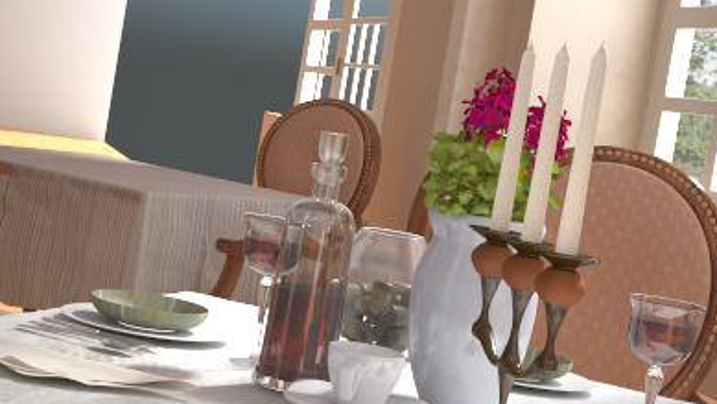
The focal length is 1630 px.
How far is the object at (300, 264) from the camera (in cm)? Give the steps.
Endpoints: (333, 132), (282, 392)
Real span ≈ 22.8 cm
Apparent span = sqrt((333 - 282)^2 + (392 - 132)^2) = 265 px
Depth = focal length * real span / apparent span = 1630 * 22.8 / 265 = 140.2 cm
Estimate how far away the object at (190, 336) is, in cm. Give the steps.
Endpoints: (61, 313), (228, 335)
Real span ≈ 16.5 cm
Apparent span = sqrt((228 - 61)^2 + (335 - 313)^2) = 168 px
Depth = focal length * real span / apparent span = 1630 * 16.5 / 168 = 160.1 cm
